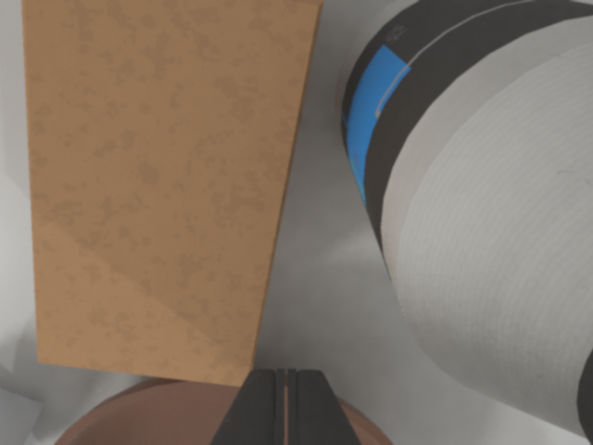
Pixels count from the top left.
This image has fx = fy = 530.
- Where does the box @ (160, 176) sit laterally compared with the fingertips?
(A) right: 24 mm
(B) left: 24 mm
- B
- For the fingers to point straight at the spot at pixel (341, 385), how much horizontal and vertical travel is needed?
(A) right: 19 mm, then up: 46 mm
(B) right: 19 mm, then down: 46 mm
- B
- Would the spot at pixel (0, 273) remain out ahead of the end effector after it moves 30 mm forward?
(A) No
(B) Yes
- B
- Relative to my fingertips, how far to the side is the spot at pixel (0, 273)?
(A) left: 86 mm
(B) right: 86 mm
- A
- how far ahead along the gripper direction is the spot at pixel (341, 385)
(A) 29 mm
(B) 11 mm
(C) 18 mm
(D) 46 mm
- D
